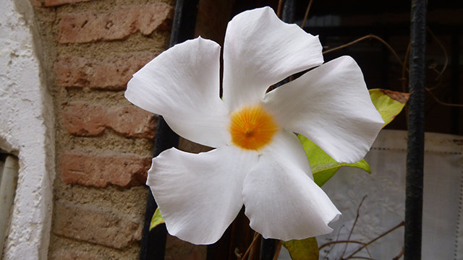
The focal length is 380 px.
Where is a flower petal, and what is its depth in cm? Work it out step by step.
Position in the image: (329, 110)
Opposite edges: (284, 85), (377, 134)
Size in the image = sqrt((377 - 284)^2 + (134 - 85)^2) = 105 px
Actual size ≈ 3.4 cm
Distance from the camera = focal length * actual size / size in the image = 380 * 3.4 / 105 = 12.3 cm
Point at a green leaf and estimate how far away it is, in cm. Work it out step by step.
Position in the image: (325, 162)
Opposite edges: (297, 137), (370, 172)
Size in the image = sqrt((370 - 297)^2 + (172 - 137)^2) = 81 px
Actual size ≈ 3.1 cm
Distance from the camera = focal length * actual size / size in the image = 380 * 3.1 / 81 = 14.5 cm
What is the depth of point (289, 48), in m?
0.122
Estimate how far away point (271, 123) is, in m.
0.132
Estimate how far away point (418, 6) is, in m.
0.154
